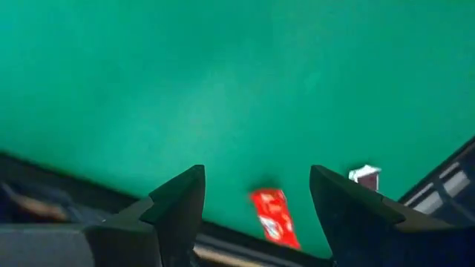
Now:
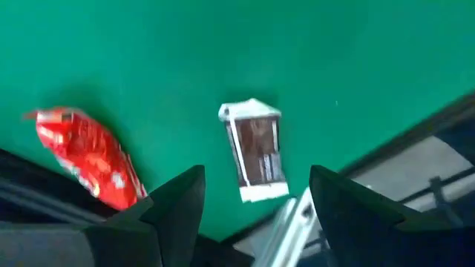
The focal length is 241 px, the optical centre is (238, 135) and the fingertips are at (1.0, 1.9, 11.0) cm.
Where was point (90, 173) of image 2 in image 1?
[278, 224]
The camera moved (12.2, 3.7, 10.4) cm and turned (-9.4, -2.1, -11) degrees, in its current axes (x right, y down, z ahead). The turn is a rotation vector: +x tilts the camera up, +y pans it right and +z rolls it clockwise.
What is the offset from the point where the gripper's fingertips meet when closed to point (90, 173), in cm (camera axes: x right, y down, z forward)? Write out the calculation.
Match in image 1: (278, 224)
Lens distortion: small
Corrected for the turn = (278, 224) rotated by (9.4, 2.1, 11) degrees = (272, 188)
Disparity in x = 272 - 90 = 182 px
Pixels from centre = 272 - 238 = 34 px
Depth = (focal length · move right - pixels from centre · move ahead) / disparity = (241 · 12.2 - 34 · 10.4) / 182 = (2940.2 - 353.6) / 182 = 2586.6 / 182 = 14.2 cm
Right of the camera ≈ -8.9 cm
Down from the camera ≈ 2.3 cm
Offset = (right, down, depth) - fingertips = (-8.9, 2.3, 14.2) - (1.0, 1.9, 11.0) = (-9.9, 0.4, 3.2) cm
Between the fingers? no
